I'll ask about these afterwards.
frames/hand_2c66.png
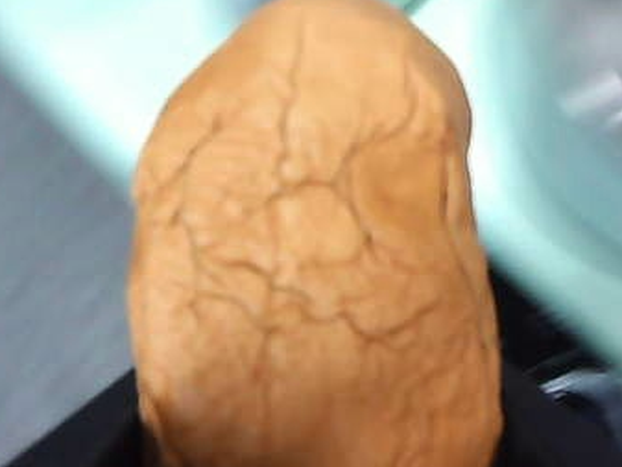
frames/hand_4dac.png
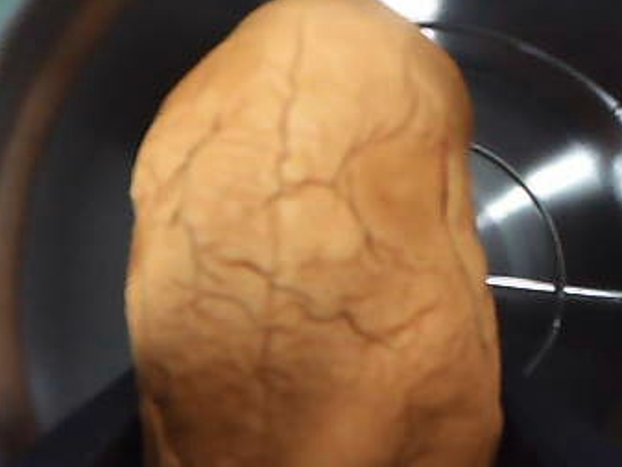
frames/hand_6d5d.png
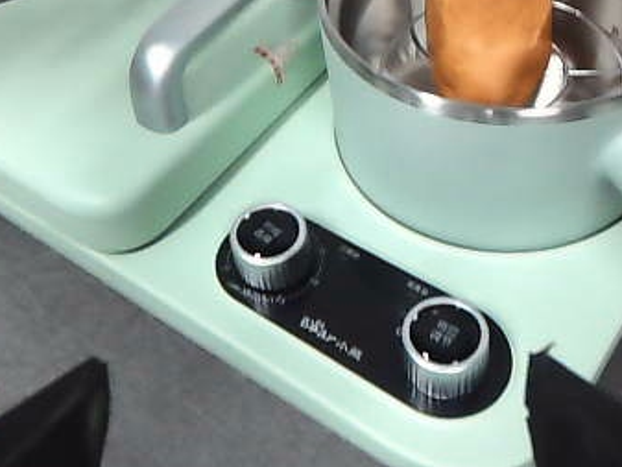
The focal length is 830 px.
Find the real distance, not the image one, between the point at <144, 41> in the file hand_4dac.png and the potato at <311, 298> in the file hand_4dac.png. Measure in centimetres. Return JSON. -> {"answer_cm": 6.3}
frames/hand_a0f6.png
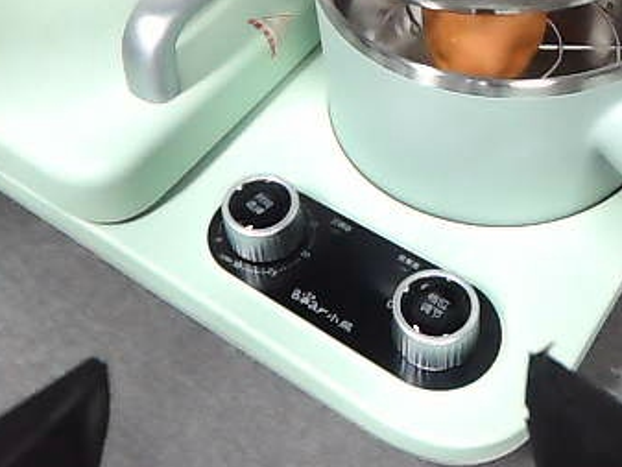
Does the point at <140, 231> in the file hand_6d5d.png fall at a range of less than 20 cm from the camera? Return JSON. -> {"answer": false}
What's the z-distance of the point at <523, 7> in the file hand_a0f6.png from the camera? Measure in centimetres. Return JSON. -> {"answer_cm": 29.3}
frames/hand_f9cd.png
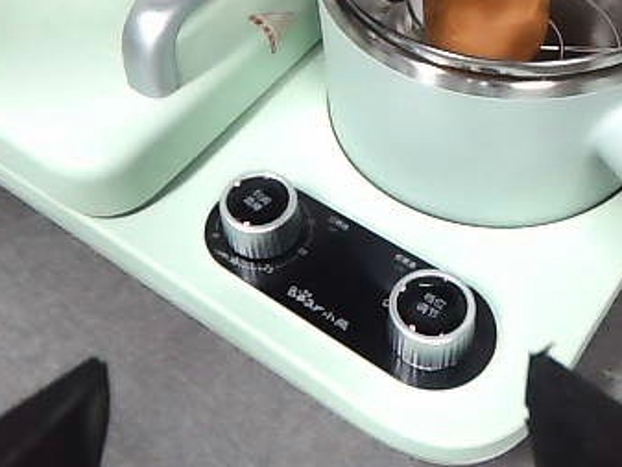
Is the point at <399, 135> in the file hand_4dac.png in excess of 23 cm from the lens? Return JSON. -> {"answer": false}
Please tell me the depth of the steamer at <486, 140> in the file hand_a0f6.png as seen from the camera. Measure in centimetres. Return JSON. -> {"answer_cm": 31.5}
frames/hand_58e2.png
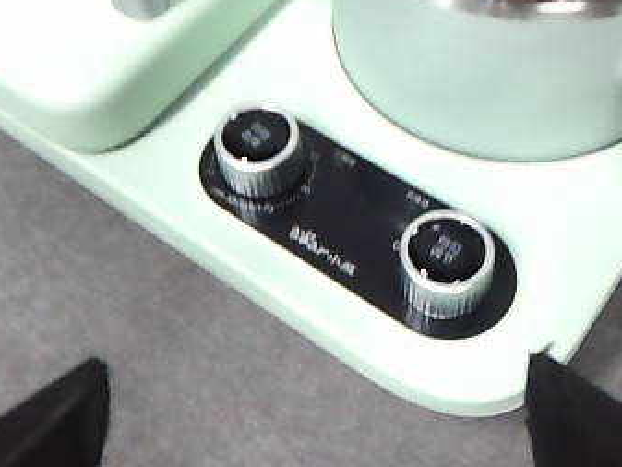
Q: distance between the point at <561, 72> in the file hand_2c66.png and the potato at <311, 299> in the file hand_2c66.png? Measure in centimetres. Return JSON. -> {"answer_cm": 13.1}
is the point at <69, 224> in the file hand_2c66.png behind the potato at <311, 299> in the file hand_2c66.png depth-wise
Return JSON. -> {"answer": true}
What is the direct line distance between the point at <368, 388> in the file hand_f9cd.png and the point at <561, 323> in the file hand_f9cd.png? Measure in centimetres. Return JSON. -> {"answer_cm": 8.2}
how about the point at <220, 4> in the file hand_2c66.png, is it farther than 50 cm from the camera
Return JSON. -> {"answer": false}
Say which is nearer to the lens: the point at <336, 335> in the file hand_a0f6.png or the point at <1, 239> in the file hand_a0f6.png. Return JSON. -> {"answer": "point at <336, 335> in the file hand_a0f6.png"}
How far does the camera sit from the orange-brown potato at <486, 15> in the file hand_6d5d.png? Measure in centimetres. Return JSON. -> {"answer_cm": 32.8}
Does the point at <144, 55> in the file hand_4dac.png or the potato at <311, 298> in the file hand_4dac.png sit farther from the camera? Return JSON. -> {"answer": "point at <144, 55> in the file hand_4dac.png"}
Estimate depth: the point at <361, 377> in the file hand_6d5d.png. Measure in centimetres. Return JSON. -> {"answer_cm": 32.7}
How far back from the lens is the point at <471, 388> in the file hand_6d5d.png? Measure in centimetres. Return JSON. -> {"answer_cm": 31.9}
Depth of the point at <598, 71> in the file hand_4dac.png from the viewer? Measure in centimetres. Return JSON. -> {"answer_cm": 16.4}
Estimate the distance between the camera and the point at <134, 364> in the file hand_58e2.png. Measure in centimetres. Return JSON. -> {"answer_cm": 35.4}
